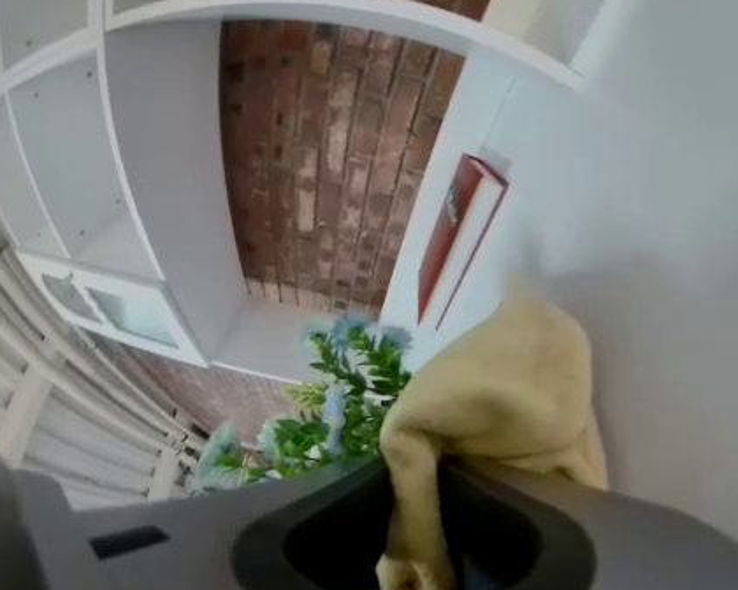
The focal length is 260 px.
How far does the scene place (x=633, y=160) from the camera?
0.10 meters

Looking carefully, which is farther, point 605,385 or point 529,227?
point 529,227

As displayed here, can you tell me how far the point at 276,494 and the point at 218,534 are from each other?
0.069 feet

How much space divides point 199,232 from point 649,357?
0.69 meters

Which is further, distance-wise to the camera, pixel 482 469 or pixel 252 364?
pixel 252 364

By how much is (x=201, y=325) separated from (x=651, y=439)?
753 millimetres

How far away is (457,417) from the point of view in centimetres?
8.8

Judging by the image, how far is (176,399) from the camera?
223.5 cm

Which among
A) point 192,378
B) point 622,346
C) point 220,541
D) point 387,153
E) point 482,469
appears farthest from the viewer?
point 192,378

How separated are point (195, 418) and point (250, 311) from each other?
2806 mm

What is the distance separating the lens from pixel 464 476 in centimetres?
7.0

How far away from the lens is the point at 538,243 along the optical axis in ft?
0.65

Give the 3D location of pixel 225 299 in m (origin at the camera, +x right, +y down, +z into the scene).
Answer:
(-0.390, 0.006, 0.702)

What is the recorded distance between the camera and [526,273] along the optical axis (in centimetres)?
20.8

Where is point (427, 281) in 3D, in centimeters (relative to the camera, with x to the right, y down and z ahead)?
(9.9, -2.4, 44.5)

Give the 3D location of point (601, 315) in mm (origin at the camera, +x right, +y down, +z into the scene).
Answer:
(128, 8, 114)

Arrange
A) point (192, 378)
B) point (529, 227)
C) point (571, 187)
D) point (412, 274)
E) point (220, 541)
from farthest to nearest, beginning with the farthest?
point (192, 378) → point (412, 274) → point (529, 227) → point (571, 187) → point (220, 541)

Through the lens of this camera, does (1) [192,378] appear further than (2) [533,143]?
Yes

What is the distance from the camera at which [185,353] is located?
628 mm

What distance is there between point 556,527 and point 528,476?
0.03 meters

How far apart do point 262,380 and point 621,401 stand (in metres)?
1.61

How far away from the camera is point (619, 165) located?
116mm

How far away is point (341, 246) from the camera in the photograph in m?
0.74
